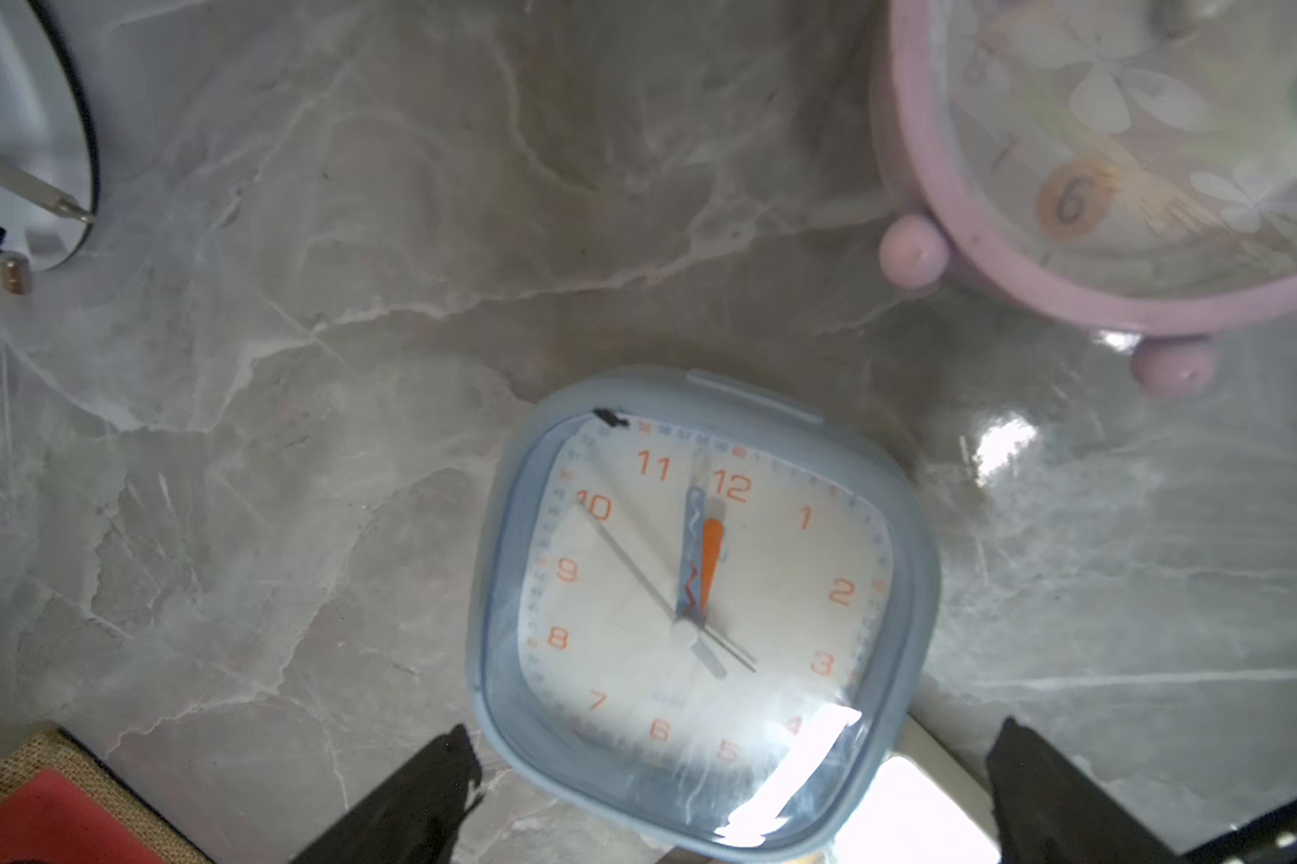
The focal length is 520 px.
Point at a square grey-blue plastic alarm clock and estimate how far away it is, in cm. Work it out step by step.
Position in the image: (705, 601)
Edge pixels: (483, 535), (915, 684)
Span in the image = sqrt((915 - 483)^2 + (684 - 535)^2) = 457 px
True span: about 9.3 cm
Depth = focal length * true span / span in the image = 520 * 9.3 / 457 = 10.6 cm
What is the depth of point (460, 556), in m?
0.165
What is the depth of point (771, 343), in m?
0.124
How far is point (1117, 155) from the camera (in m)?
0.082
